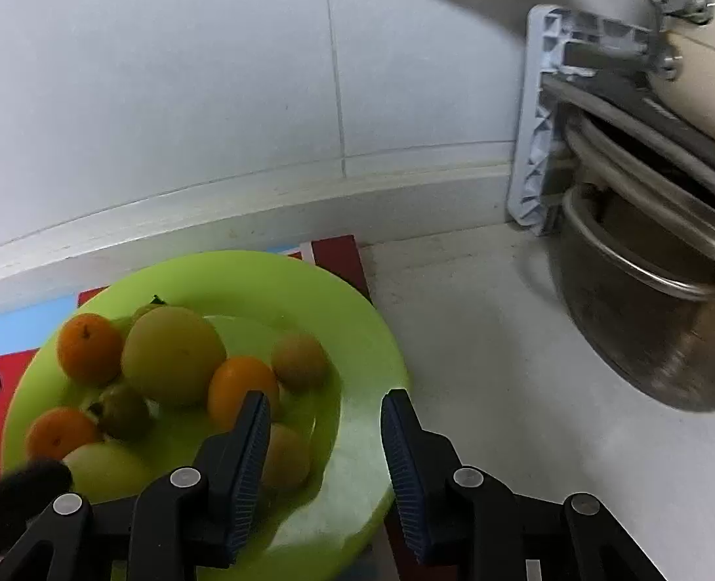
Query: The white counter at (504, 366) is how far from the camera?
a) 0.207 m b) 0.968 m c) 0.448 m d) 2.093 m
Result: a
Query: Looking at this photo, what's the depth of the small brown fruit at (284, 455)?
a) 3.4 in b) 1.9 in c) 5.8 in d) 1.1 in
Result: c
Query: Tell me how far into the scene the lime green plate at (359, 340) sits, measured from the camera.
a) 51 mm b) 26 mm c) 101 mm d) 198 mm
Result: d
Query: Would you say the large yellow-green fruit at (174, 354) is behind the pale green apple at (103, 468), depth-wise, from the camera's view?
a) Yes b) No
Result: a
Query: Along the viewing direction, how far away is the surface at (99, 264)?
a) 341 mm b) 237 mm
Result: b
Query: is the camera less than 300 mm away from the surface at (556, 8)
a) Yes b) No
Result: a
